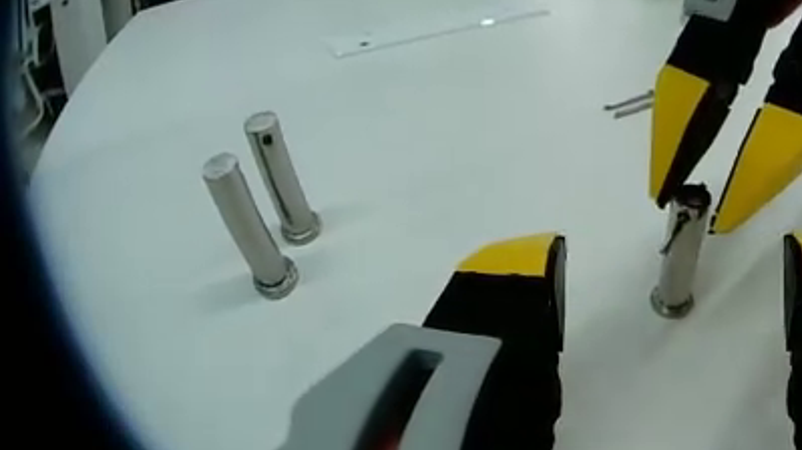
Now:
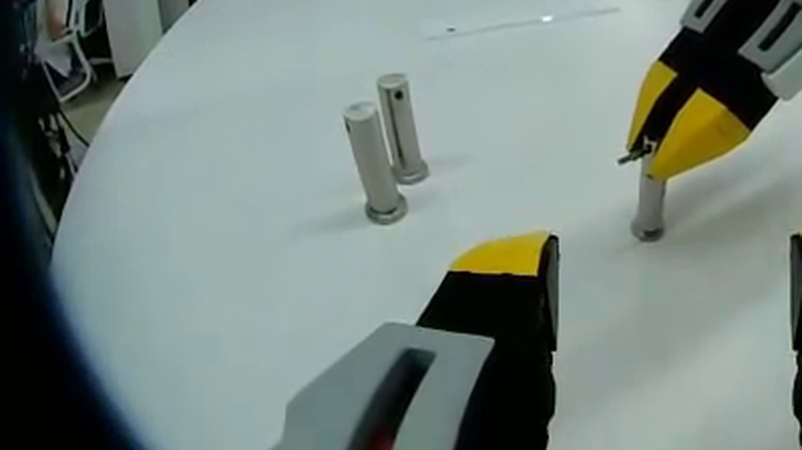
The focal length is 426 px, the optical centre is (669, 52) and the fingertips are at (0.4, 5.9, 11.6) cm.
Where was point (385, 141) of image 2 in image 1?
[256, 198]
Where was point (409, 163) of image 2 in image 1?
[296, 219]
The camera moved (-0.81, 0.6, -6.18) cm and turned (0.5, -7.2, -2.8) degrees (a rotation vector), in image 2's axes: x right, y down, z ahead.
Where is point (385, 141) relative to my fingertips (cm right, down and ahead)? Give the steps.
Same point in image 1: (256, 198)
Lens distortion: too large to triangulate
Estimated depth ≈ 18.5 cm
Right of the camera ≈ -15.0 cm
Down from the camera ≈ 4.7 cm
From the fingertips = (right, down, depth) − fingertips = (-15.0, 4.7, 18.5) − (0.4, 5.9, 11.6) = (-15.4, -1.2, 6.9) cm
If I closed now, would that point be between the fingertips? no
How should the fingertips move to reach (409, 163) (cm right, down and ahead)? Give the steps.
Same point in image 1: (296, 219)
Lens distortion: too large to triangulate
Estimated depth ≈ 21.6 cm
Right of the camera ≈ -15.7 cm
Down from the camera ≈ 6.7 cm
From the fingertips = (right, down, depth) − fingertips = (-15.7, 6.7, 21.6) − (0.4, 5.9, 11.6) = (-16.1, 0.8, 10.0) cm
If I closed now, would that point be between the fingertips? no
